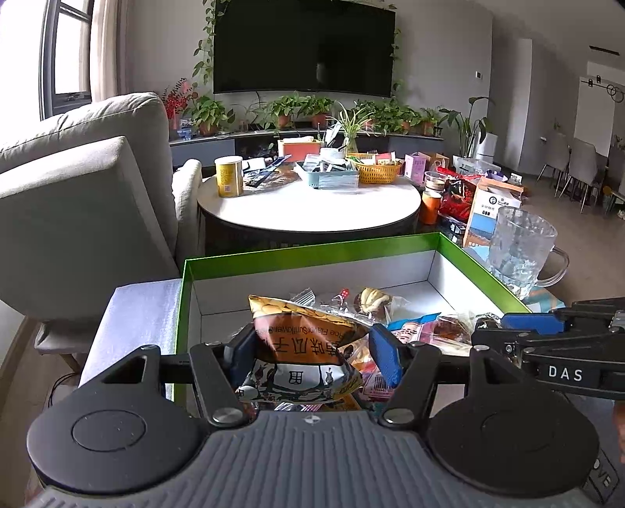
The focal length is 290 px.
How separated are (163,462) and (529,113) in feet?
15.029

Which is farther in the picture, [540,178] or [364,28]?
[540,178]

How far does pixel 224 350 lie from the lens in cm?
10.3

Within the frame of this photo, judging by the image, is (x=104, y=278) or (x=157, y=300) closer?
(x=157, y=300)

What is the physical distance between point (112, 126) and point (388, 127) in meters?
2.411

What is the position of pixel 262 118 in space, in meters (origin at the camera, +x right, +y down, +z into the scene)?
(-0.401, -1.169, 2.164)

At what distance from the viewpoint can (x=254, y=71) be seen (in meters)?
1.945

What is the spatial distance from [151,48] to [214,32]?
1.701 feet

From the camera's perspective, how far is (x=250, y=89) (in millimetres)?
2021

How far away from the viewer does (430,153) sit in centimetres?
256.0

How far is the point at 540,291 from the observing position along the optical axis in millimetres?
323

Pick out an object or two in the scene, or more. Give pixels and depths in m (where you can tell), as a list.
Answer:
- green-rimmed white box (313, 252): 0.277 m
- grey sofa (86, 184): 0.306 m
- orange sunflower-seed bag (309, 344): 0.133 m
- round white table (309, 207): 0.780 m
- clear glass mug (520, 250)

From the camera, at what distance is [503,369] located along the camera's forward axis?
0.249 feet

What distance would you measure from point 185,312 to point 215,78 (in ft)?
7.664

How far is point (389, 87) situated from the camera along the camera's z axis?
2292 mm

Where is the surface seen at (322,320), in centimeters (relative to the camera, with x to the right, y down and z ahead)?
(0.5, 2.8, 13.8)

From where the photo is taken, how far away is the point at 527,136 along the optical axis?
9.871 ft

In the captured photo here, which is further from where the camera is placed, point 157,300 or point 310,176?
point 310,176
